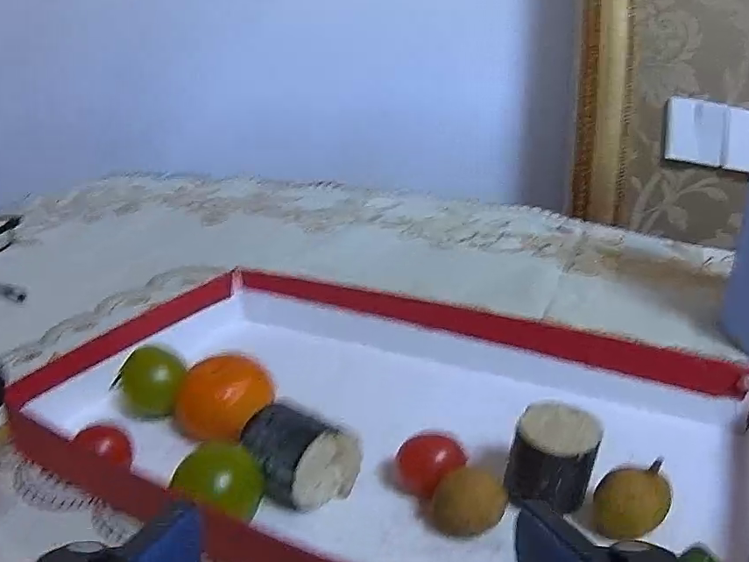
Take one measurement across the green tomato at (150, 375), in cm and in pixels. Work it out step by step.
True size ≈ 3.5 cm
Edges: (137, 416), (160, 347)
Size in pixels = √((160 - 137)² + (416 - 347)²) = 73 px
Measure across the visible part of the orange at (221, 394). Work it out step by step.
True size ≈ 4.5 cm
Edges: (186, 434), (253, 360)
Size in pixels = √((253 - 186)² + (434 - 360)²) = 100 px
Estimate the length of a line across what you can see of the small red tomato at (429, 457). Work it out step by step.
True size ≈ 2.7 cm
Edges: (401, 483), (452, 437)
Size in pixels = √((452 - 401)² + (483 - 437)²) = 69 px
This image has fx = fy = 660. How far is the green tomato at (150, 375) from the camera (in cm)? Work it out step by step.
Distance = focal length × true size / size in pixels = 660 × 3.5 / 73 = 31.6 cm
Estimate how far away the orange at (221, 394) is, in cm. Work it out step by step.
Distance = focal length × true size / size in pixels = 660 × 4.5 / 100 = 29.7 cm
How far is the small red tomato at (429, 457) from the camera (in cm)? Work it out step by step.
Distance = focal length × true size / size in pixels = 660 × 2.7 / 69 = 25.8 cm
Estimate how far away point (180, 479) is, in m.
0.227
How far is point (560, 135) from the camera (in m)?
0.937
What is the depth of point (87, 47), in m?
1.066
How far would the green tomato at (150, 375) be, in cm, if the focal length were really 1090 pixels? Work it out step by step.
Distance = focal length × true size / size in pixels = 1090 × 3.5 / 73 = 52.3 cm
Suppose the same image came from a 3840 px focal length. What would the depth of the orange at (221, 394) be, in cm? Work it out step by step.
Distance = focal length × true size / size in pixels = 3840 × 4.5 / 100 = 172.8 cm
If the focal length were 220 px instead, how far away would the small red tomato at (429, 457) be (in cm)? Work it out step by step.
Distance = focal length × true size / size in pixels = 220 × 2.7 / 69 = 8.6 cm
